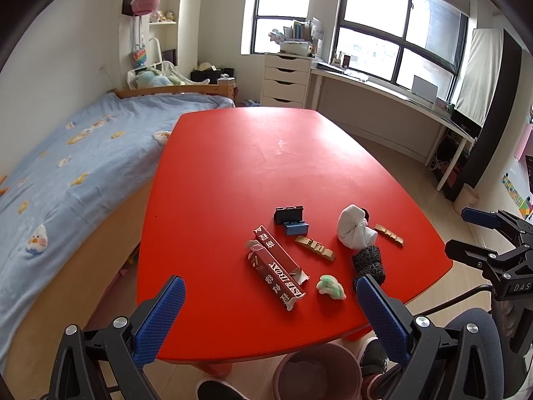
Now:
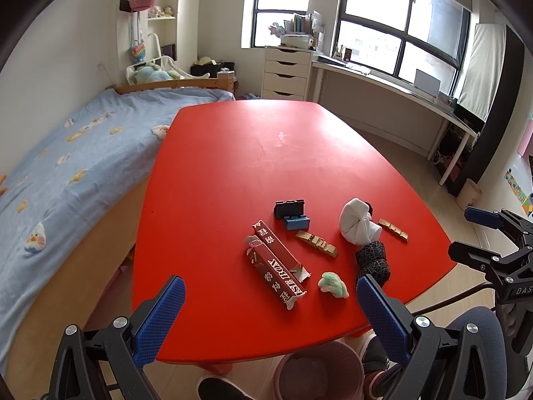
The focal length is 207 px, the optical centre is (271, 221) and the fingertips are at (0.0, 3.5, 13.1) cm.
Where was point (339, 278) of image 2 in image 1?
[336, 280]
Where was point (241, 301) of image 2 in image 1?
[243, 302]
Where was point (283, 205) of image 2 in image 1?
[283, 211]
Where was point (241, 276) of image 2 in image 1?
[242, 278]
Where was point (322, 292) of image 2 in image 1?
[320, 294]
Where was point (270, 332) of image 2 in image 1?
[271, 331]
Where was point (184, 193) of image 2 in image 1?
[187, 198]
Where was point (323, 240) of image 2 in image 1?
[321, 244]
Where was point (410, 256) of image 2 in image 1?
[405, 260]
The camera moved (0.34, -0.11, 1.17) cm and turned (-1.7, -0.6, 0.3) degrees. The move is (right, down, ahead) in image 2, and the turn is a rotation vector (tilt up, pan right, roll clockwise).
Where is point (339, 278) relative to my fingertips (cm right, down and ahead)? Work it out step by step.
In image 1: (336, 280)
Lens distortion: small
Corrected for the turn = (336, 280) rotated by (1.7, 0.6, -0.3) degrees = (338, 273)
Disparity in y = 273 - 278 = -5 px, too small to triangulate
Depth by eye ≈ 21.6 cm
Right of the camera ≈ 7.6 cm
Down from the camera ≈ 6.4 cm
Offset = (right, down, depth) - fingertips = (7.6, 6.4, 21.6) - (0.0, 3.5, 13.1) = (7.6, 2.9, 8.5) cm
Between the fingers? no
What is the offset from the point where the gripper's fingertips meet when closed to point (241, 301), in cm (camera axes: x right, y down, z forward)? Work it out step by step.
In image 1: (243, 302)
Lens distortion: small
Corrected for the turn = (243, 302) rotated by (1.7, 0.6, -0.3) degrees = (246, 295)
Disparity in y = 295 - 301 = -6 px, too small to triangulate
Depth by eye ≈ 20.6 cm
Right of the camera ≈ -3.2 cm
Down from the camera ≈ 8.5 cm
Offset = (right, down, depth) - fingertips = (-3.2, 8.5, 20.6) - (0.0, 3.5, 13.1) = (-3.2, 5.0, 7.5) cm
Between the fingers? no
